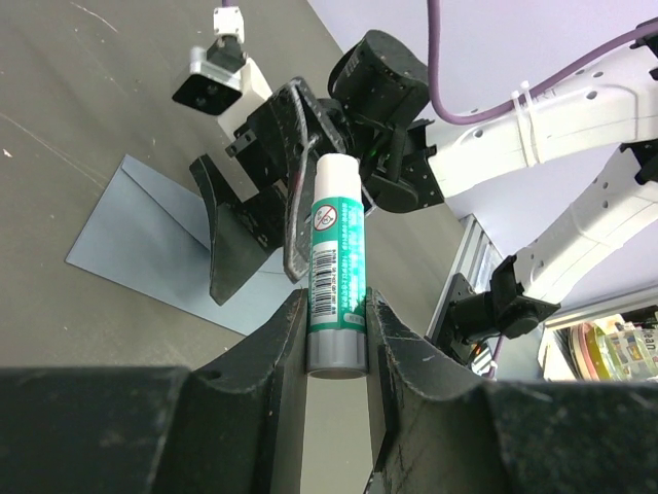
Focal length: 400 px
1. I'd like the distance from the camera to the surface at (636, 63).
about 11.8 inches
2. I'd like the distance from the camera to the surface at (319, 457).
about 14.0 inches
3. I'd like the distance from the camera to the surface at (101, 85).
about 13.8 inches
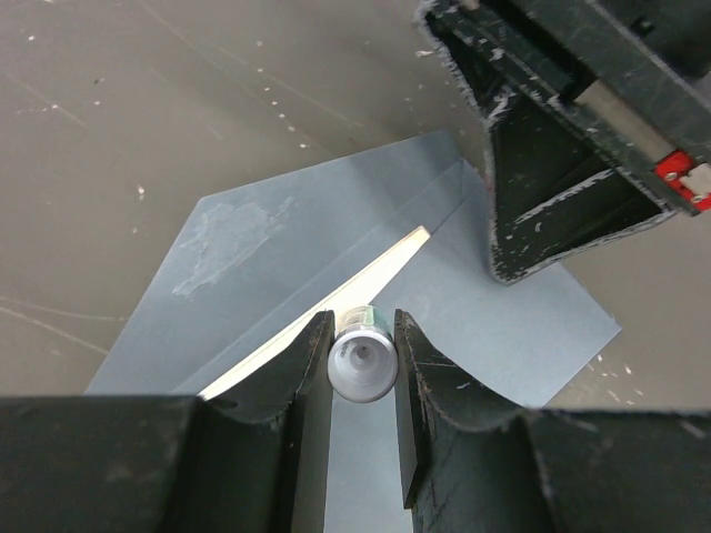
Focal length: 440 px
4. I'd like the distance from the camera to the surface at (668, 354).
about 7.8 inches
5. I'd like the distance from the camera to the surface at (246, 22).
about 9.0 inches
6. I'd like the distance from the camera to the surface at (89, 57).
about 8.7 inches
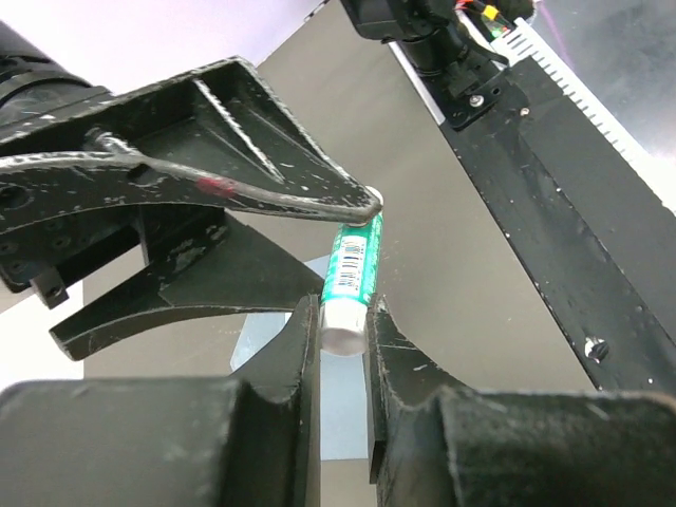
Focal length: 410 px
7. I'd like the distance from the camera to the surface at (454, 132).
about 17.5 inches
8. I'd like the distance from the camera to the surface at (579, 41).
about 15.5 inches
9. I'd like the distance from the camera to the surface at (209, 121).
about 5.9 inches
